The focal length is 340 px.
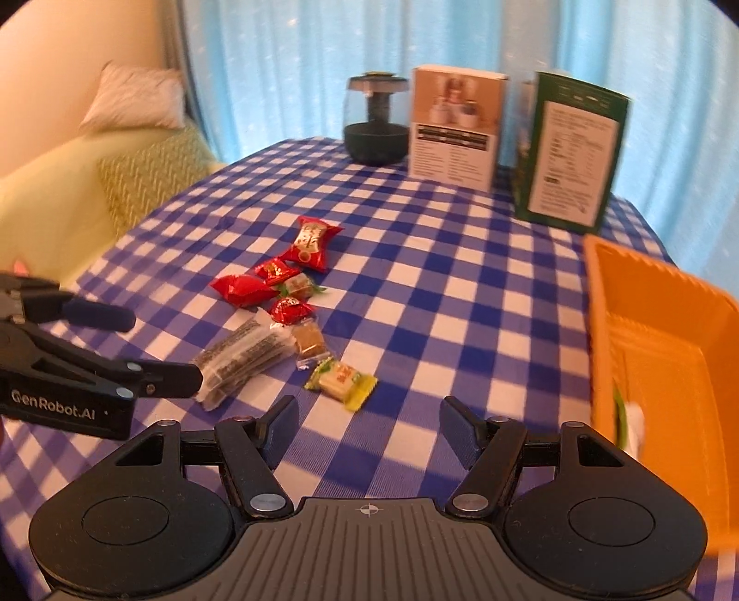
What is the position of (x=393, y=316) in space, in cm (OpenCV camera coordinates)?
(2.1, -0.3, 28.9)

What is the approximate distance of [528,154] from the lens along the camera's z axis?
0.357 meters

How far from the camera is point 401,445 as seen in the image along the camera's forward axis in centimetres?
20.6

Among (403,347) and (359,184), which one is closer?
(403,347)

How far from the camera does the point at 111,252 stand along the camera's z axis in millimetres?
379

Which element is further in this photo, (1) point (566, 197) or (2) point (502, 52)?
(2) point (502, 52)

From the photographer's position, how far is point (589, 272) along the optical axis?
0.232 metres

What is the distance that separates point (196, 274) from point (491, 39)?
0.781 meters

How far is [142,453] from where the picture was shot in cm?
6.8

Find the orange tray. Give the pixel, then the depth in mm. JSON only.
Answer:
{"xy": [665, 324], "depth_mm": 257}

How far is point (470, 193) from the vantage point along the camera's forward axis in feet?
1.560

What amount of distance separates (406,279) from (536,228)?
21.4cm

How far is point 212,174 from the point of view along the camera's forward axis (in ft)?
1.853

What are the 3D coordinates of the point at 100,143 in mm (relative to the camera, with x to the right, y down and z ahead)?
(-978, -647, 854)

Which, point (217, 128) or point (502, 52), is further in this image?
point (217, 128)

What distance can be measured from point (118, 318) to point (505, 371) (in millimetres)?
273

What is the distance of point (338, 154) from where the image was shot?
0.618 metres

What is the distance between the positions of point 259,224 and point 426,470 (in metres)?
0.343
